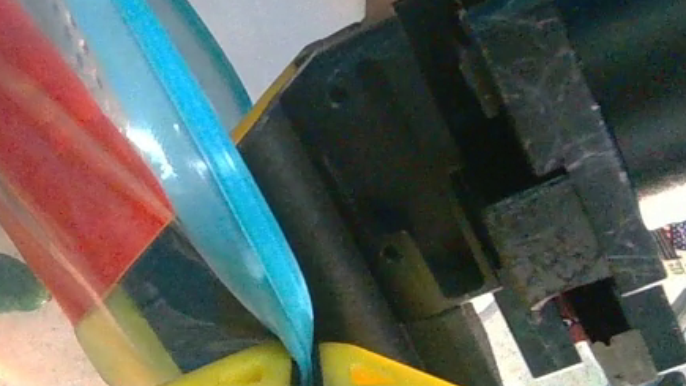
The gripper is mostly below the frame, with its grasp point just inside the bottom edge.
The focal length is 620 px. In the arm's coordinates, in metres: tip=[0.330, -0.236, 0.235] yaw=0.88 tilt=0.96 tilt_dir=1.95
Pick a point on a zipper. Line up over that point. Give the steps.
Zipper: pixel (174, 73)
Going straight down, the gripper lands at: (26, 363)
Gap right in the image ≈ -0.028 m (as if seen from straight overhead; perspective puts the point's pixel right of the landing spot)
Gap up in the image ≈ 0.037 m
Image right, in the arm's axes = (cos(yaw), sin(yaw)) = (cos(0.88), sin(0.88)) = (0.637, 0.771)
Image up, in the arm's axes = (-sin(yaw), cos(yaw)) = (-0.771, 0.637)
Move = gap right × image right + gap up × image up = -0.028 × (0.637, 0.771) + 0.037 × (-0.771, 0.637) = (-0.046, 0.002) m
Goal = tip + move = (0.330, -0.236) + (-0.046, 0.002) = (0.284, -0.234) m
Length of the move = √((-0.046)² + 0.002²) = 0.046 m
Already lined up (within 0.02 m)? 0.046 ≥ 0.02, so no
